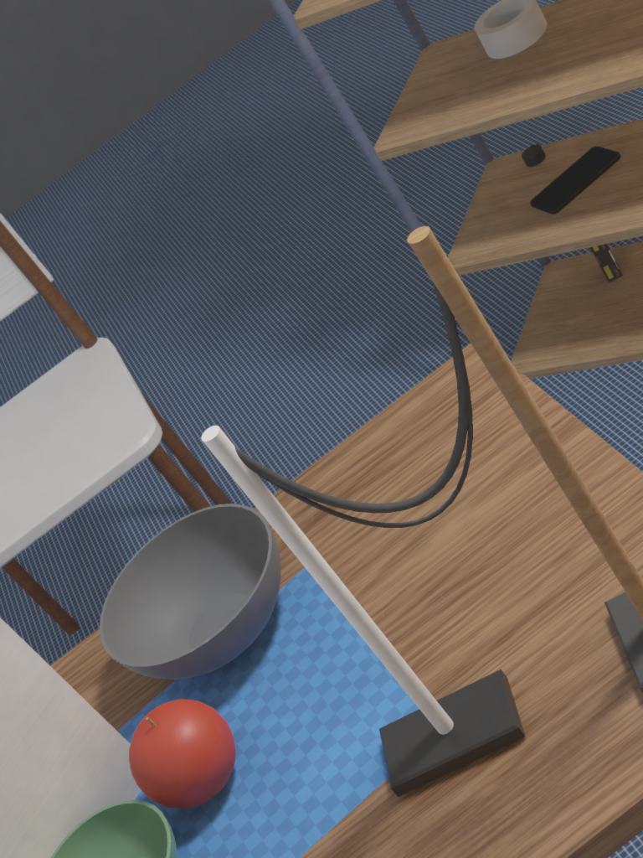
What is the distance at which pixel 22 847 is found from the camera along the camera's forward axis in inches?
42.87

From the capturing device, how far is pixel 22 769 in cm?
108.6

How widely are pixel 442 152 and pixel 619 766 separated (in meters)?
2.549

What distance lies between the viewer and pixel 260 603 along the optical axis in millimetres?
1175

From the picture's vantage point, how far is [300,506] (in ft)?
4.374

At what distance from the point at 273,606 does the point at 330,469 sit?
19.1 centimetres

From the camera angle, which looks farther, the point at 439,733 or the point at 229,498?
the point at 229,498

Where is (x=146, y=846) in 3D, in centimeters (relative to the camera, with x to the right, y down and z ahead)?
(-13.7, 32.6, 110.8)

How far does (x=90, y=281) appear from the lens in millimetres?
3869

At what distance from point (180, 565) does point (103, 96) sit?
345.8 centimetres

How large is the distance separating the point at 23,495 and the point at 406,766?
4.410 feet

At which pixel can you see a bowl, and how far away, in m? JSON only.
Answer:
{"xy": [193, 594], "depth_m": 1.302}

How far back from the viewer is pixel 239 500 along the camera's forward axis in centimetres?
276.3

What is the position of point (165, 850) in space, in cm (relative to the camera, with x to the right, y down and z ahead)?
(-12.0, 32.4, 109.0)

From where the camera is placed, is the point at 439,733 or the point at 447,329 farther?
the point at 439,733

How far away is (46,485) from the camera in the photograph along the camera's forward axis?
7.313ft

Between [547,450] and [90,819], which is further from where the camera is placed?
[90,819]

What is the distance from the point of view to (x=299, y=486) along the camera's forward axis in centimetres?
88.5
